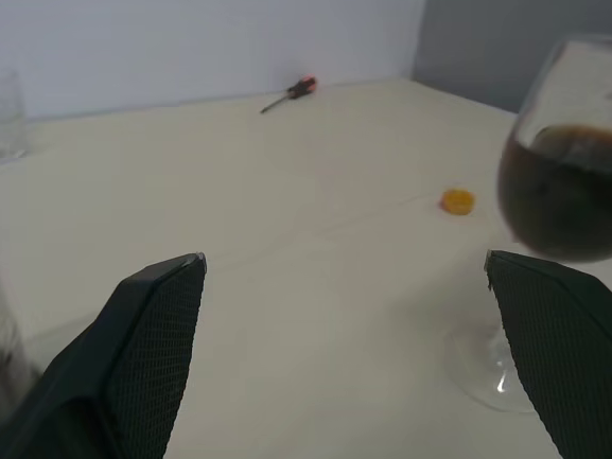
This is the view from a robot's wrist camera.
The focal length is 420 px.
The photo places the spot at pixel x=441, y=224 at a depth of 14.9 inches.
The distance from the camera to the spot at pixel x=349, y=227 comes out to 14.3 inches.
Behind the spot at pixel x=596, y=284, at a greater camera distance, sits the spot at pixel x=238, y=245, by 10.0 inches.
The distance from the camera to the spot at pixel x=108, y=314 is 2.7 inches.
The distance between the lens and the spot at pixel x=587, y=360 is 2.6 inches.
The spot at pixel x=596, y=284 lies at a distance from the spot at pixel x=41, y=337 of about 10.2 inches.
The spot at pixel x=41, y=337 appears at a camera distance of 9.2 inches.
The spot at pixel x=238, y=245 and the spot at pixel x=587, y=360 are 11.0 inches apart.
